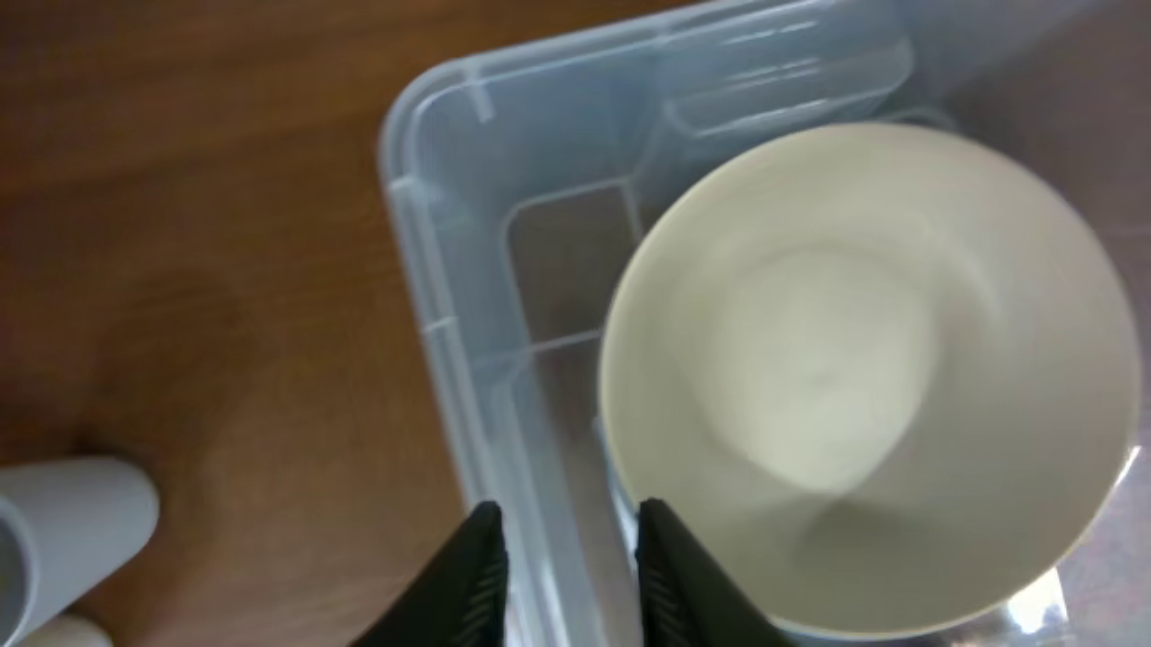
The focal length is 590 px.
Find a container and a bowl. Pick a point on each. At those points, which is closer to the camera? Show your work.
Container: at (553, 135), depth: about 22.4 cm
Bowl: at (869, 362), depth: about 27.5 cm
Comparison: 22.4 < 27.5
Closer: container
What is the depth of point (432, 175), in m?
0.186
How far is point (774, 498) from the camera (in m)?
0.277
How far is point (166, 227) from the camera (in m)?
0.307
